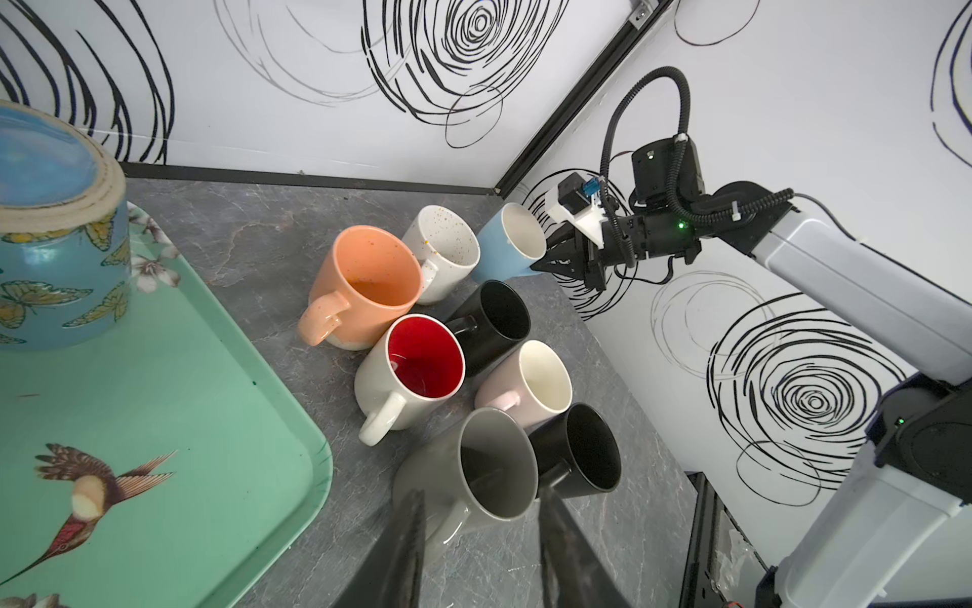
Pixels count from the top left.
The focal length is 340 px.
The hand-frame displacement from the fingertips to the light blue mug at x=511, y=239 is 0.042 m right, 0.032 m down and 0.361 m forward.
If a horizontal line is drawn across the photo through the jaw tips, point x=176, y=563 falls below it.
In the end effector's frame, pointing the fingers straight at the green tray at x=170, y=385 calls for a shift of 0.229 m left and 0.072 m down.
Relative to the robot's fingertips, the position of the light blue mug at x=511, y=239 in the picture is higher.
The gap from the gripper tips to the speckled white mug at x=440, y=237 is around 0.380 m.
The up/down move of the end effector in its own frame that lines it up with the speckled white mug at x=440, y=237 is 0.033 m down.
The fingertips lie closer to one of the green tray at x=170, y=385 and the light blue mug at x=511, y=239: the green tray.
